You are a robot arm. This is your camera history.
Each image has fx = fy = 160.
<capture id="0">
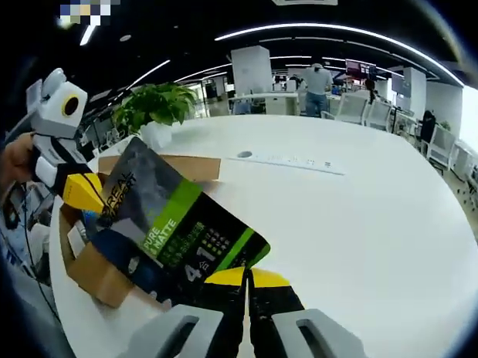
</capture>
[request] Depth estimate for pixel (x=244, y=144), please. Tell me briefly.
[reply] Along the camera's viewing axis, pixel (x=244, y=144) is 0.504m out.
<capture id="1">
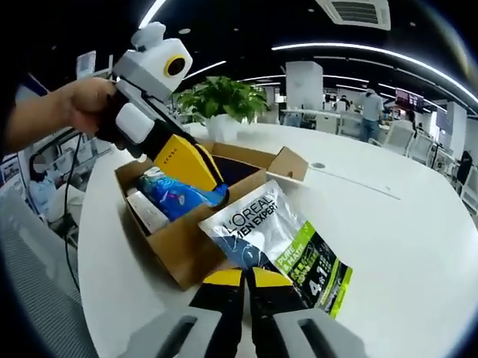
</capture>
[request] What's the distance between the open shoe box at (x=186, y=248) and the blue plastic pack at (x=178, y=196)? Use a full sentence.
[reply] The vector from the open shoe box at (x=186, y=248) to the blue plastic pack at (x=178, y=196) has a length of 0.111m.
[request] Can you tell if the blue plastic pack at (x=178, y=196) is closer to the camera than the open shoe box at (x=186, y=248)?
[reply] no
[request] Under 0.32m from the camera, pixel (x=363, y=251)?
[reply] yes
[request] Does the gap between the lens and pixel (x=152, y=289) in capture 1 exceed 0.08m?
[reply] yes
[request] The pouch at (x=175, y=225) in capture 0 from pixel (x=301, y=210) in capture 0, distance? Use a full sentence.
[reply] The distance from the pouch at (x=175, y=225) in capture 0 to pixel (x=301, y=210) in capture 0 is 0.186m.
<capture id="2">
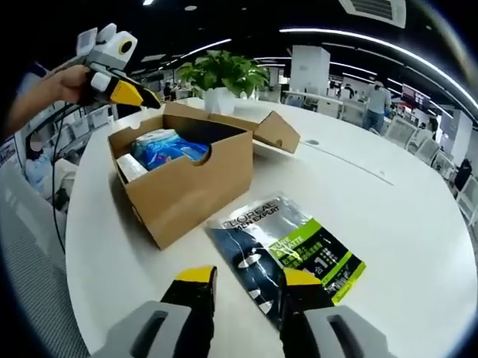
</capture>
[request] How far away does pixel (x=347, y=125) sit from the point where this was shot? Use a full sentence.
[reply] From where the picture was taken, pixel (x=347, y=125) is about 0.681m away.
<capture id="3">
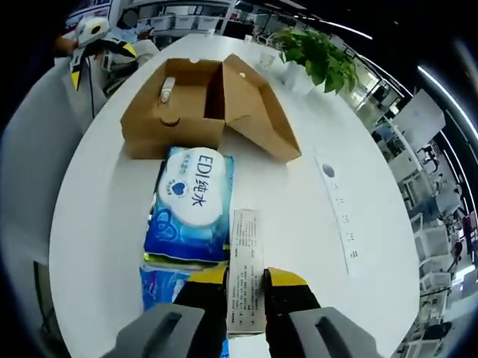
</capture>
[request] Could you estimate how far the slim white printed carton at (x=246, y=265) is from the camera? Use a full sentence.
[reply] The estimated depth of the slim white printed carton at (x=246, y=265) from the camera is 0.111m.
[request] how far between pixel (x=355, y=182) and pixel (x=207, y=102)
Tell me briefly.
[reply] Measured point to point, pixel (x=355, y=182) and pixel (x=207, y=102) are 0.458m apart.
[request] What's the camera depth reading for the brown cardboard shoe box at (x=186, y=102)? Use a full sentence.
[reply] From the lens, the brown cardboard shoe box at (x=186, y=102) is about 0.354m away.
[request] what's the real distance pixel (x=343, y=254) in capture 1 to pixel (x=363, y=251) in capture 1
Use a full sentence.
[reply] Between pixel (x=343, y=254) in capture 1 and pixel (x=363, y=251) in capture 1, the distance is 0.037m.
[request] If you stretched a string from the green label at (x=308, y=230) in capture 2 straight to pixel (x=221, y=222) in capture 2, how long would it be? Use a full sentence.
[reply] Measured point to point, the green label at (x=308, y=230) in capture 2 and pixel (x=221, y=222) in capture 2 are 0.105m apart.
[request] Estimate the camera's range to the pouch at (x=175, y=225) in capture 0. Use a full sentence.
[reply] Along the camera's viewing axis, the pouch at (x=175, y=225) in capture 0 is 0.114m out.
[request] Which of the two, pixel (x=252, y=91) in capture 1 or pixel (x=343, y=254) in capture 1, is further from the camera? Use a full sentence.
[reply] Comparing how far pixel (x=252, y=91) in capture 1 and pixel (x=343, y=254) in capture 1 are from the camera, the farther is pixel (x=252, y=91) in capture 1.
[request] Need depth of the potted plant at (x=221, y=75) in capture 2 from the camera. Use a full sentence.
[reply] Looking through the camera, the potted plant at (x=221, y=75) in capture 2 is about 0.552m away.
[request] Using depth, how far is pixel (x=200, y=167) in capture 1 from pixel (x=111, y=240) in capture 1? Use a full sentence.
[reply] As the crow flies, pixel (x=200, y=167) in capture 1 to pixel (x=111, y=240) in capture 1 is 0.262m.
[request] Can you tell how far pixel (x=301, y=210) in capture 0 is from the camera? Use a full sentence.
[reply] Relative to the camera, pixel (x=301, y=210) in capture 0 sits at a depth of 0.232m.
